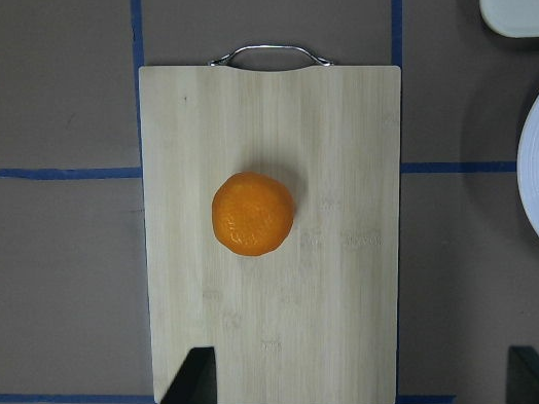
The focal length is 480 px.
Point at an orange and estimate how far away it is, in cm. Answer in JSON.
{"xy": [252, 205], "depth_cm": 38.6}
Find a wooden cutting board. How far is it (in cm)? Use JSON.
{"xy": [298, 321], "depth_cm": 46.5}
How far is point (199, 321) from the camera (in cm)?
46.7
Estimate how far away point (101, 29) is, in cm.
45.0
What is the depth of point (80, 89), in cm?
45.7
